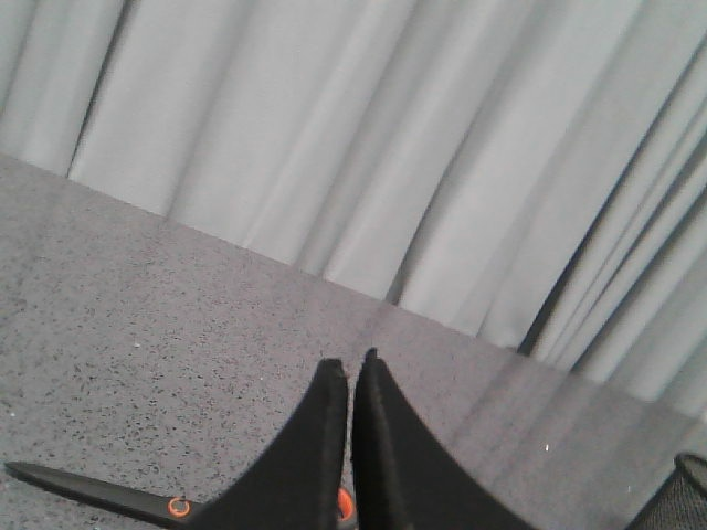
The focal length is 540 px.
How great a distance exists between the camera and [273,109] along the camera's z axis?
592 mm

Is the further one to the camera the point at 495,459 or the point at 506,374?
the point at 506,374

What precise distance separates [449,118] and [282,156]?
194mm

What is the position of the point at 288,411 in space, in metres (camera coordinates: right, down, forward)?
(-0.048, 0.122, 0.397)

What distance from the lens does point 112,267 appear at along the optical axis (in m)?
0.46

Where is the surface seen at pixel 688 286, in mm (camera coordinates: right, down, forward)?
(506, 66, 833)

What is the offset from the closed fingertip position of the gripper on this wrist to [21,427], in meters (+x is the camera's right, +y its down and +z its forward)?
(-0.167, 0.060, 0.161)

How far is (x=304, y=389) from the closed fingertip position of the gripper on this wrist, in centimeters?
33.0

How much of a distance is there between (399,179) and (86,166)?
33.4cm

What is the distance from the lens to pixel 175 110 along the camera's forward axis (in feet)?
1.84

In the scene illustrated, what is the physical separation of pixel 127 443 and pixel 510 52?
562 millimetres

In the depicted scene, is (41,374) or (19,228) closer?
(41,374)

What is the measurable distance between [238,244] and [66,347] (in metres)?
0.30

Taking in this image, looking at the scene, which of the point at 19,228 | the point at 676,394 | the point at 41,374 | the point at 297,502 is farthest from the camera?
the point at 676,394

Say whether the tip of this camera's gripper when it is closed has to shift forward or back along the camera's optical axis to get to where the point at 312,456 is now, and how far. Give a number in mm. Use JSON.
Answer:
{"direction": "back", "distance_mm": 40}

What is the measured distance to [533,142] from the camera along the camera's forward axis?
0.66 meters

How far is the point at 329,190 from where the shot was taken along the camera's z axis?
640mm

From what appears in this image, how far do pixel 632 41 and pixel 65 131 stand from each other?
656 mm

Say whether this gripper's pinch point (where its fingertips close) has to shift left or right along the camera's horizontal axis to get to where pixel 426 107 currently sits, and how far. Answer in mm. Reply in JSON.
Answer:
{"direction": "right", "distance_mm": 80}

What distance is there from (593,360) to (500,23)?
0.55 metres

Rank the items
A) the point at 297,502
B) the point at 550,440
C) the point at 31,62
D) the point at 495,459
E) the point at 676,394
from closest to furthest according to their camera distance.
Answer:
1. the point at 297,502
2. the point at 495,459
3. the point at 31,62
4. the point at 550,440
5. the point at 676,394

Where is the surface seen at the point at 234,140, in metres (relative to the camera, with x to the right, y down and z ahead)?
(-0.133, -0.113, 0.604)

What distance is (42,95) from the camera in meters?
0.54

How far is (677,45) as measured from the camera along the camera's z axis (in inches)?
27.11

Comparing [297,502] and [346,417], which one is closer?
[297,502]

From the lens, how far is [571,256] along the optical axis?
0.78 m

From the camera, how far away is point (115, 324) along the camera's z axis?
39.1 cm
